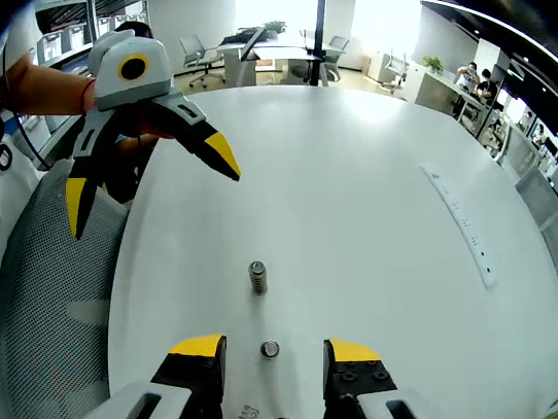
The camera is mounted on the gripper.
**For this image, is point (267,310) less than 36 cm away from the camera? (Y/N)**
Y

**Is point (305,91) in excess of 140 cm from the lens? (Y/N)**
N

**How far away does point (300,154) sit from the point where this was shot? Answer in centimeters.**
39 cm

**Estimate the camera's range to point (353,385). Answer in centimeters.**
6 cm

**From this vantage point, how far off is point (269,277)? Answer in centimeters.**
24 cm

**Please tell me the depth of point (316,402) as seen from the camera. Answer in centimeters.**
15 cm

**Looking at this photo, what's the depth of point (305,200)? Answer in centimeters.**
32 cm

